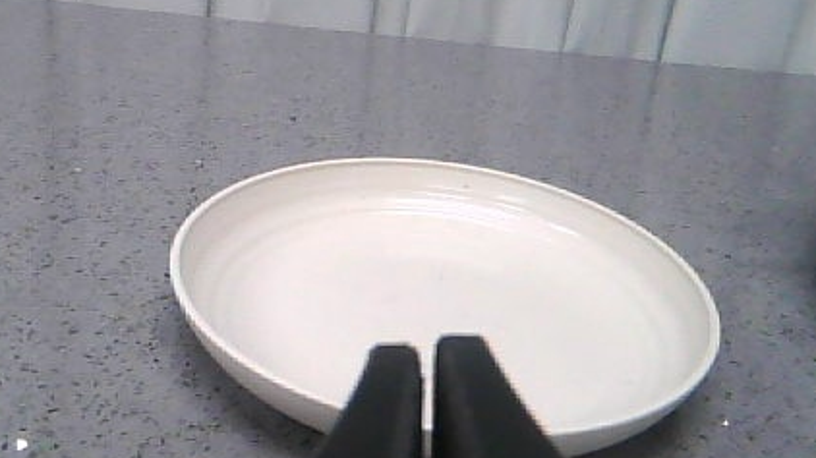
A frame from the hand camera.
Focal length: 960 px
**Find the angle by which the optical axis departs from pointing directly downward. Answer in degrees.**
64°

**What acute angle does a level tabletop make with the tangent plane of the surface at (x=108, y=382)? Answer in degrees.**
0°

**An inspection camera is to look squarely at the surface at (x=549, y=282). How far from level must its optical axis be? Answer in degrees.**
83°

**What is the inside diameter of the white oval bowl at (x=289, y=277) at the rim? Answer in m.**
0.188 metres

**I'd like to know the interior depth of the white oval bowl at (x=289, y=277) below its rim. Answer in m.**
0.021 metres

